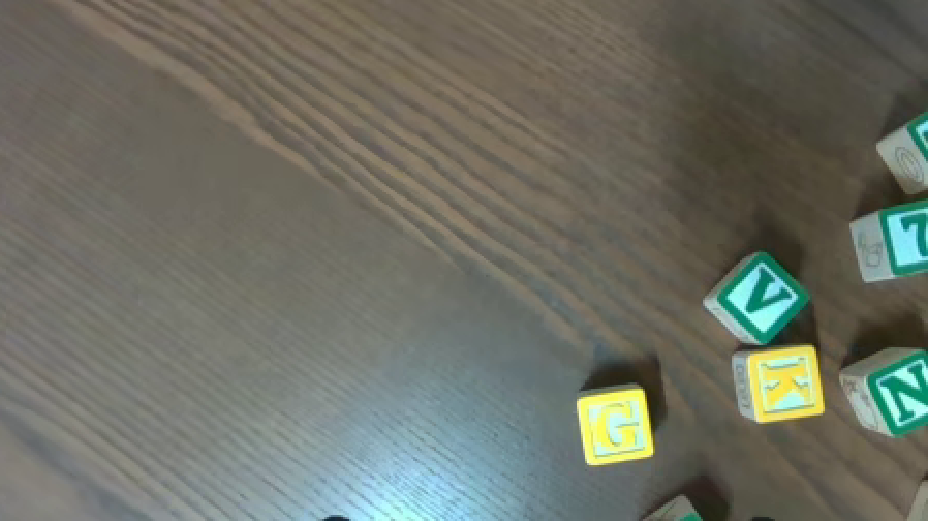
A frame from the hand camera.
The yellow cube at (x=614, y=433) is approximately 2.9 cm in width.
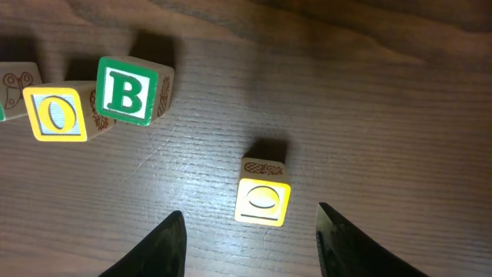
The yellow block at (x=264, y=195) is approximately 3.0 cm in width.
